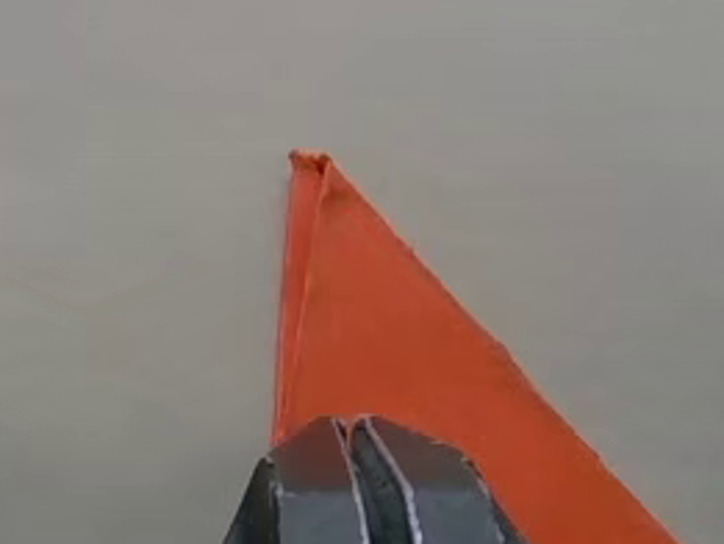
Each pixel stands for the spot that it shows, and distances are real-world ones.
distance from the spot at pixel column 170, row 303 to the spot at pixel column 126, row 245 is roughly 8 millimeters
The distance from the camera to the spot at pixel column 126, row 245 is 112 millimeters.
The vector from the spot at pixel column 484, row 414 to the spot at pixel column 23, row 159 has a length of 55 millimeters.
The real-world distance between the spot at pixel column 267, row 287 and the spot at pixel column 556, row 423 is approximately 33 millimeters.
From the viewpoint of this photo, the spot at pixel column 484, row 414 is 112 millimeters away.
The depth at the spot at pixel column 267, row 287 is 115 millimeters.
